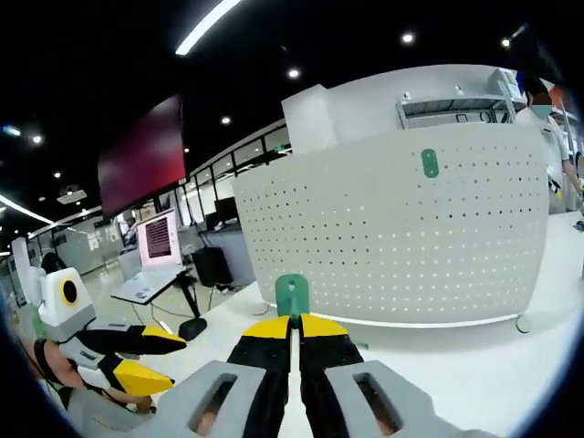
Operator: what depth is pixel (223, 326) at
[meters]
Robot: 0.457
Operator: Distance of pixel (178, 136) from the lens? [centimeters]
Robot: 50.3
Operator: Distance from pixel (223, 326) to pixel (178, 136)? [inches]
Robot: 23.8
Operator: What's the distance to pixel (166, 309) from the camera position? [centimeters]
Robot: 196.0
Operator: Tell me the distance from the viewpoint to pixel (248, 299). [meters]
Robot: 0.587
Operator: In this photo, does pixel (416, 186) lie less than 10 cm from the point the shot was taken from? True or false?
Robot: False
